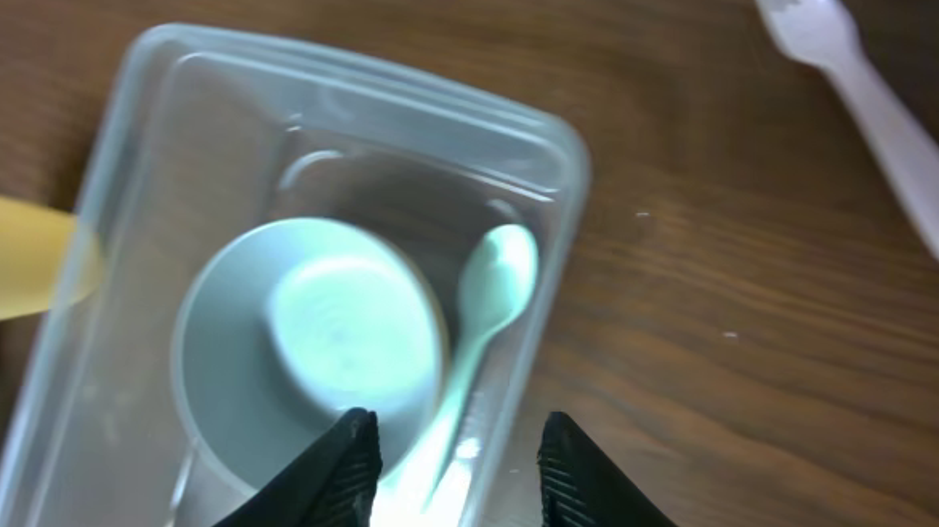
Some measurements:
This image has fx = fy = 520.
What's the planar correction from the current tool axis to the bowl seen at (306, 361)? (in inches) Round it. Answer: left by 3 in, then down by 3 in
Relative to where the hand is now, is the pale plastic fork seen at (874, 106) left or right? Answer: right
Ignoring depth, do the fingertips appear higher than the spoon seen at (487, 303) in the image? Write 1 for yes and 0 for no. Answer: 0
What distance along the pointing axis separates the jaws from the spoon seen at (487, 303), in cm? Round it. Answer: about 15 cm
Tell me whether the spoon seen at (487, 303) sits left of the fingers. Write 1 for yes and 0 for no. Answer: 0
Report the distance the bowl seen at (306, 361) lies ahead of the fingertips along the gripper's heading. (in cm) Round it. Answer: about 14 cm
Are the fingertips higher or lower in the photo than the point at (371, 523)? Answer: higher
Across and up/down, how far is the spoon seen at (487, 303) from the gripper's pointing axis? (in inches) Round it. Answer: right by 1 in, then down by 2 in
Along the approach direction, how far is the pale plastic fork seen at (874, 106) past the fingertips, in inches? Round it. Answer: about 6 in
